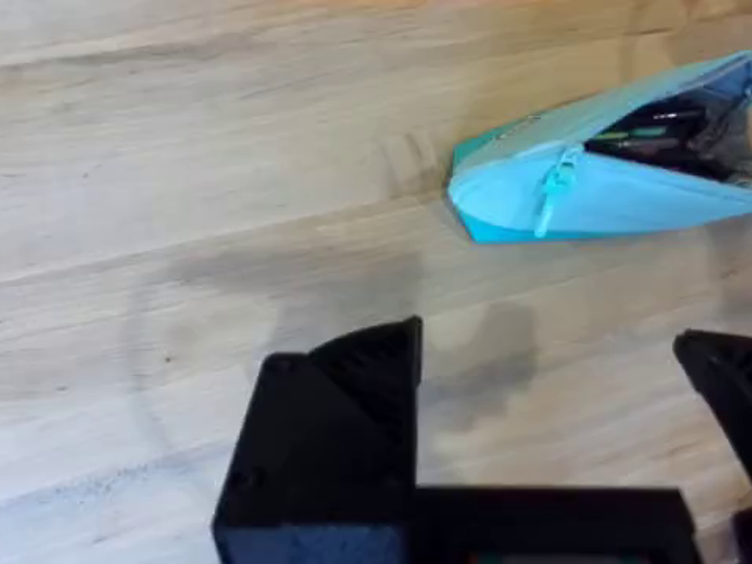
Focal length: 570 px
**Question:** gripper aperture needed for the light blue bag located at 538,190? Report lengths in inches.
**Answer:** ~4.1 in

